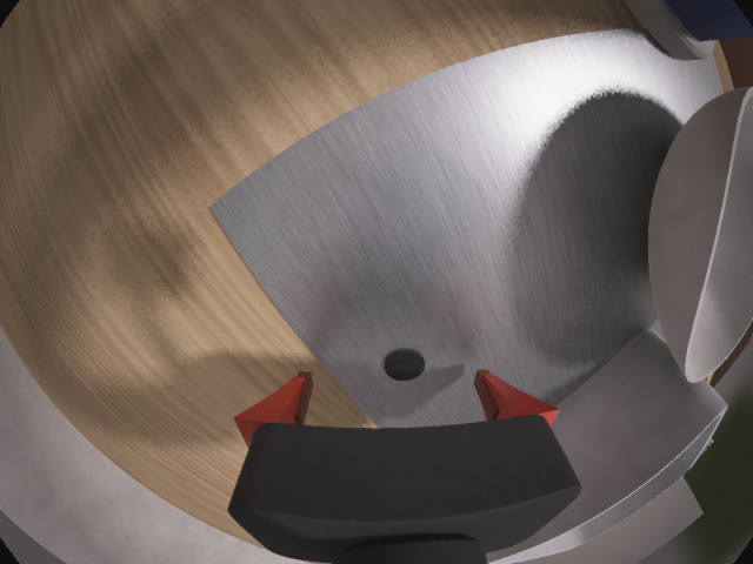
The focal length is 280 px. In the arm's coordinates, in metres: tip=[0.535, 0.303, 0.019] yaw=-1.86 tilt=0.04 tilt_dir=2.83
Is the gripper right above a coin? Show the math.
Coin: pixel (404, 364)
Going straight down, the gripper lands at: (394, 369)
Offset right in the picture ≈ 0.004 m
Offset up in the picture ≈ 0.003 m
Picture right, in the arm's axes = (cos(yaw), sin(yaw)) = (cos(-1.86), sin(-1.86)) = (-0.285, -0.958)
Picture up, in the arm's axes = (-sin(yaw), cos(yaw)) = (0.958, -0.285)
Move = offset right * picture right + offset up * picture up = 0.004 * (-0.285, -0.958) + 0.003 * (0.958, -0.285) = (0.002, -0.005) m
Goal = tip + move = (0.535, 0.303) + (0.002, -0.005) = (0.537, 0.298) m
Distance to move = sqrt(0.002^2 + (-0.005)^2) = 0.005 m
Lined up (within 0.02 m)? 0.005 < 0.02, so yes
